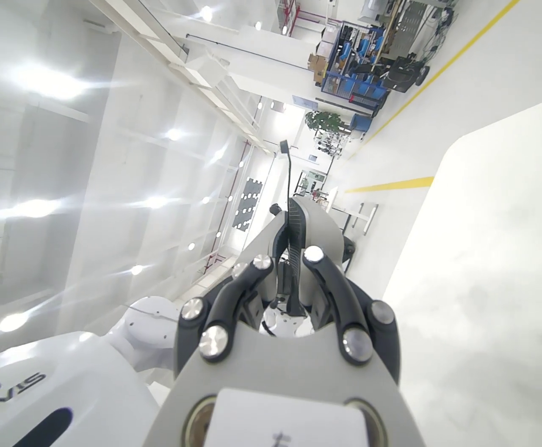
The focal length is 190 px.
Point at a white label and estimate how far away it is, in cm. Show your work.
Position in the image: (288, 418)
Endpoints: (211, 417), (364, 417)
Span in the image = 364 - 211 = 153 px
Physical span ≈ 3.7 cm
Depth = focal length · physical span / span in the image = 190 · 3.7 / 153 = 4.6 cm
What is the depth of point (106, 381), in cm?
25.3
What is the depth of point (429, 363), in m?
0.33
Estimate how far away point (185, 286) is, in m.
6.63
